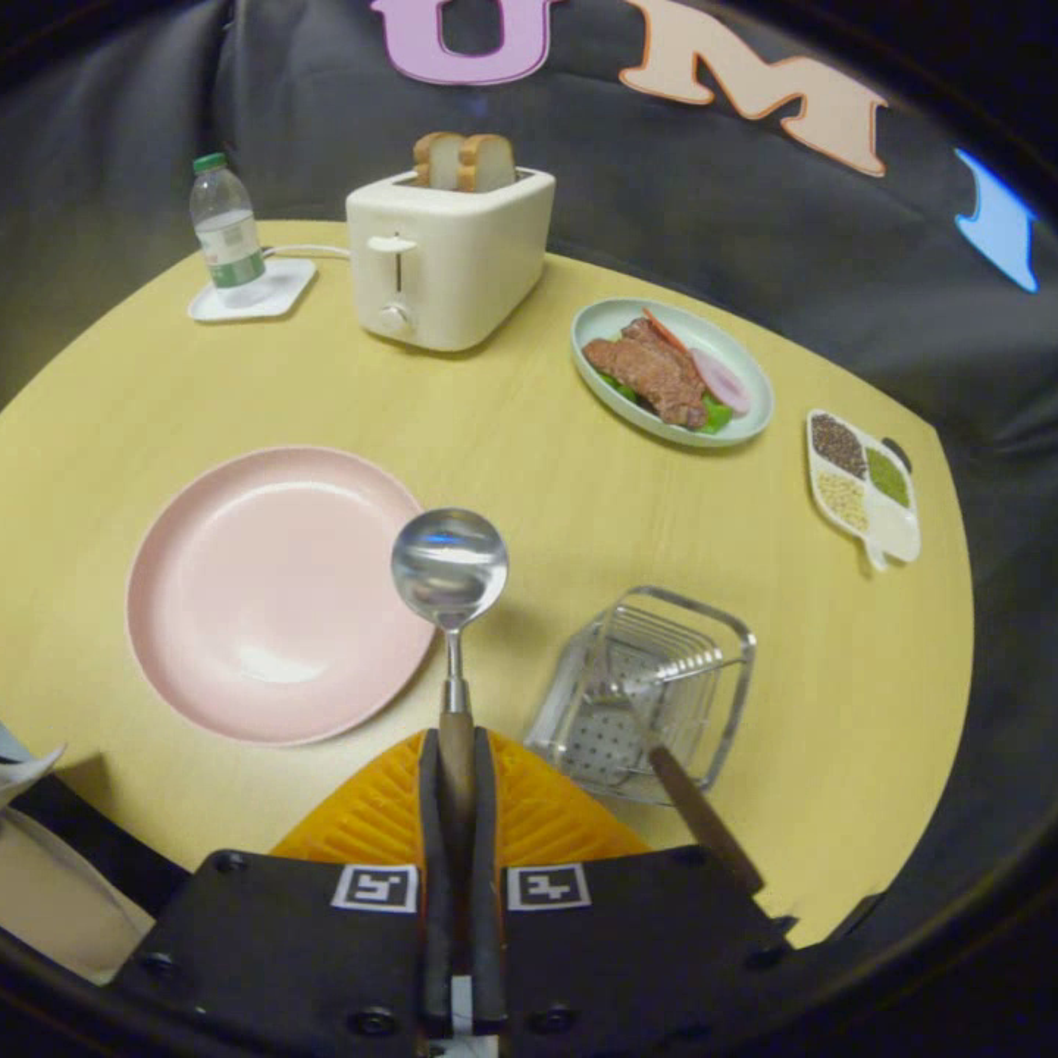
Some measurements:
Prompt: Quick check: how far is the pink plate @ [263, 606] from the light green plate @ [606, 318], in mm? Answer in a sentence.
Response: That's roughly 433 mm.

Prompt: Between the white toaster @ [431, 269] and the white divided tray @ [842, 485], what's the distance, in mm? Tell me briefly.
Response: ~415 mm

